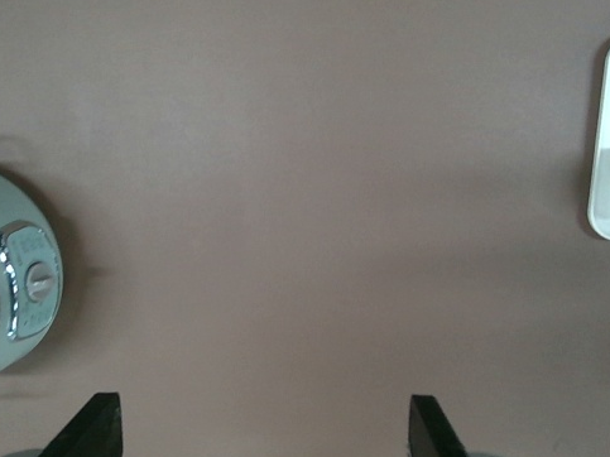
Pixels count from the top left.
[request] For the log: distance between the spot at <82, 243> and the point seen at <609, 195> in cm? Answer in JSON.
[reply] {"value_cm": 60.0}
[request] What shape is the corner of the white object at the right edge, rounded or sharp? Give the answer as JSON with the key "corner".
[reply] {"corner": "rounded"}
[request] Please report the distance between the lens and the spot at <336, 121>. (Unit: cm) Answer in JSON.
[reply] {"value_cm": 54.2}
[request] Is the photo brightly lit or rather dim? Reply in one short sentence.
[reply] The photo is rather dim, with soft shadows around the objects.
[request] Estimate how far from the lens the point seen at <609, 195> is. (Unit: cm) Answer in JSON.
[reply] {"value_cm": 53.9}
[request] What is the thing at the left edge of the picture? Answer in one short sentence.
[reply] It is part of a pale green appliance with a control knob on a shiny-edged panel.
